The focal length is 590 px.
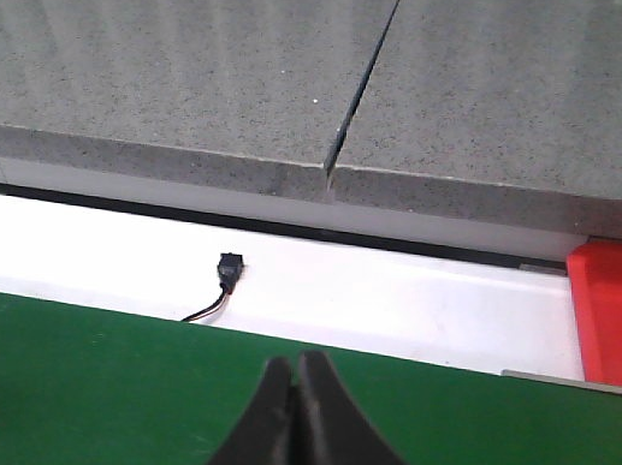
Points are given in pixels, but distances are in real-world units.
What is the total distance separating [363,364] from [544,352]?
17.4 centimetres

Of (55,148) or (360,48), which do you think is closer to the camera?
(55,148)

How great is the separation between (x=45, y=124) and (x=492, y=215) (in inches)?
16.53

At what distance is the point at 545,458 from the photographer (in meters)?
0.328

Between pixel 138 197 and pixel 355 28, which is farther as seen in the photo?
pixel 355 28

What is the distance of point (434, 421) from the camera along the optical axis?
1.131 ft

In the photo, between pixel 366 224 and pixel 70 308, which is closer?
pixel 70 308

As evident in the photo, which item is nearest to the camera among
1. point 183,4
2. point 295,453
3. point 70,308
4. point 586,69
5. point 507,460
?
point 295,453

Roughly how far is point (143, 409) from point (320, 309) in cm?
19.0

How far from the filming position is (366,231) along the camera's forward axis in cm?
56.0

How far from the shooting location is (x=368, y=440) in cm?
8.2

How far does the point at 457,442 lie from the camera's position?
0.335 meters

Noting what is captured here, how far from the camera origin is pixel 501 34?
0.691 metres

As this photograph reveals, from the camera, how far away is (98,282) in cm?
53.5

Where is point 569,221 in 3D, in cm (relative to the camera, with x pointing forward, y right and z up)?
(48.0, 20.5, 0.8)

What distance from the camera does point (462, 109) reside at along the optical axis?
1.855 feet

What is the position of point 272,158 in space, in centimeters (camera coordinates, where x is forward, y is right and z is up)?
(51.1, -3.3, 6.4)

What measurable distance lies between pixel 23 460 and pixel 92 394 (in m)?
0.051

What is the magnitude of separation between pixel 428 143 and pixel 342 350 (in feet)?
0.730

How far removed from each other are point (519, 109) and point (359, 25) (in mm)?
247

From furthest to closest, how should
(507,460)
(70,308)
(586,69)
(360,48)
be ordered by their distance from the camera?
(360,48) → (586,69) → (70,308) → (507,460)

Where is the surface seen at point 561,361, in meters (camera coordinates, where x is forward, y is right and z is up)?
(0.461, 0.191, -0.098)

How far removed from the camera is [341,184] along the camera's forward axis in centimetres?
51.0
